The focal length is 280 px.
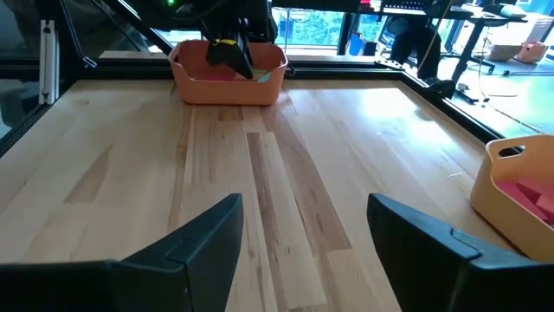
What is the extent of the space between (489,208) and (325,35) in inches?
132.48

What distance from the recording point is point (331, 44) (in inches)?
133.88

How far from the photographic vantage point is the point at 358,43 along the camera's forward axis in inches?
104.08

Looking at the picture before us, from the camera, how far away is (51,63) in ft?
1.589

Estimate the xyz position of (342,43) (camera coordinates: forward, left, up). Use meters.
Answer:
(2.622, -0.559, 1.050)

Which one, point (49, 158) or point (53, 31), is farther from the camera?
point (53, 31)

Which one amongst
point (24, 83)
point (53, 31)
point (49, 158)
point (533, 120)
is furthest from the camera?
point (533, 120)

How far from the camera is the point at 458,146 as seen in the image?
0.477 metres

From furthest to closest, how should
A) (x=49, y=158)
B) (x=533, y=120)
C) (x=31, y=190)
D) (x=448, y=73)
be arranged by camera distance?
1. (x=448, y=73)
2. (x=533, y=120)
3. (x=49, y=158)
4. (x=31, y=190)

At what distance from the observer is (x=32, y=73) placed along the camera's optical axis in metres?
0.539

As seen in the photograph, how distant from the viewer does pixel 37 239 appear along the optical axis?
0.267 metres

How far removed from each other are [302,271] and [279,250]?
0.104 feet

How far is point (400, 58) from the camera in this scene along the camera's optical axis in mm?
2568

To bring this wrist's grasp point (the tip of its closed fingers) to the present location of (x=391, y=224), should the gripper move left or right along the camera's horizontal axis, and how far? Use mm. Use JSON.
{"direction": "right", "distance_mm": 23}

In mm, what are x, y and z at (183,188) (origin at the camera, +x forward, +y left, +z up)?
(340, 119, -39)

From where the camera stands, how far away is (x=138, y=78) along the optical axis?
0.579 m

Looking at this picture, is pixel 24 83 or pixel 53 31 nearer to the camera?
pixel 53 31

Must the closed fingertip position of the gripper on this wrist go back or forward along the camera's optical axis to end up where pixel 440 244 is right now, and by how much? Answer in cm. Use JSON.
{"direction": "back", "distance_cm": 4.4}

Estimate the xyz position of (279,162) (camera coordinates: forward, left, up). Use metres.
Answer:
(0.397, 0.005, -0.009)

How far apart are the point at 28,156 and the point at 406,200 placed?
49.0 centimetres

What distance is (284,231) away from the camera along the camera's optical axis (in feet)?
0.988

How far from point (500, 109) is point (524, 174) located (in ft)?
9.702

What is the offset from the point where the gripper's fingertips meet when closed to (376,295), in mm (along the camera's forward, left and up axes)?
(143, -75, -108)

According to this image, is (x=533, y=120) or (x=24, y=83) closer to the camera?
(x=24, y=83)

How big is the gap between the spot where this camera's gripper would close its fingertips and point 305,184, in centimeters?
25.8

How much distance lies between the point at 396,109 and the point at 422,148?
0.451 feet

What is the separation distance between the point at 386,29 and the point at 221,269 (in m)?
2.961
